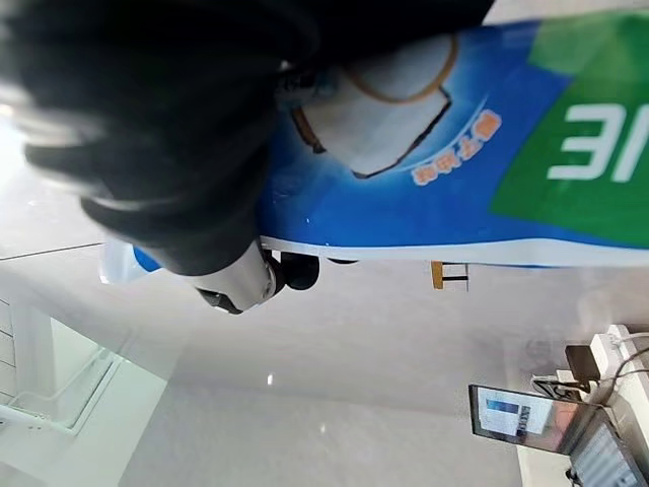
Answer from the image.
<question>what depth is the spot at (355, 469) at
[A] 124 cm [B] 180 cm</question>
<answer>[A]</answer>
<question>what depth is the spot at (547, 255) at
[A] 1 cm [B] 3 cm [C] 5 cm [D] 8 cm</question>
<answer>[D]</answer>
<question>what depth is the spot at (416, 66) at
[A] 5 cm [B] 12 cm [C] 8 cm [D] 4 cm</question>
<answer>[C]</answer>
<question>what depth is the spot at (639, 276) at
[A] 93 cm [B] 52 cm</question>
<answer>[B]</answer>
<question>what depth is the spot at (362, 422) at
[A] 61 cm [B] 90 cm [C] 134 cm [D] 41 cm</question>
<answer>[C]</answer>
